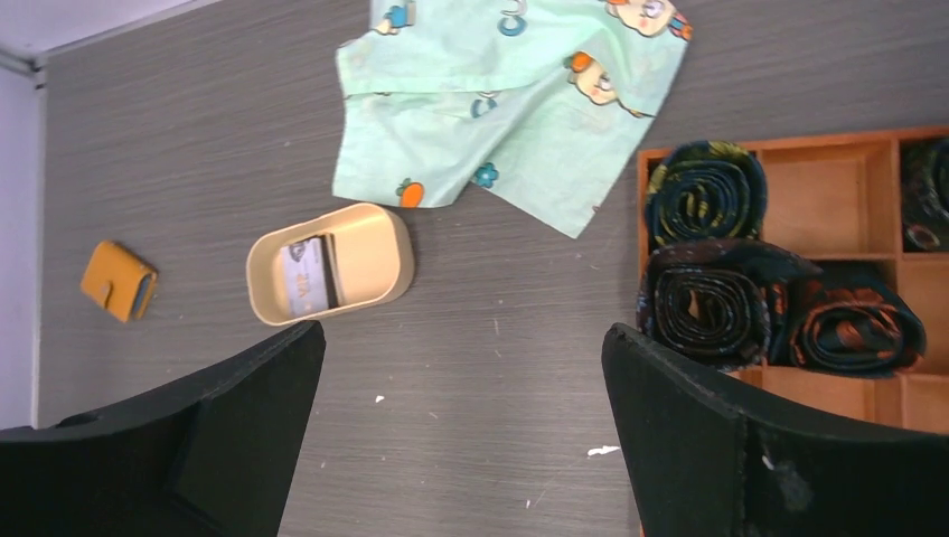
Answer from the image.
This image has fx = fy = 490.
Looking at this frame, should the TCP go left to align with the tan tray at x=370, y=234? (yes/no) Yes.
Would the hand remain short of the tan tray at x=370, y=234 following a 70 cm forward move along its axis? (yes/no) No.
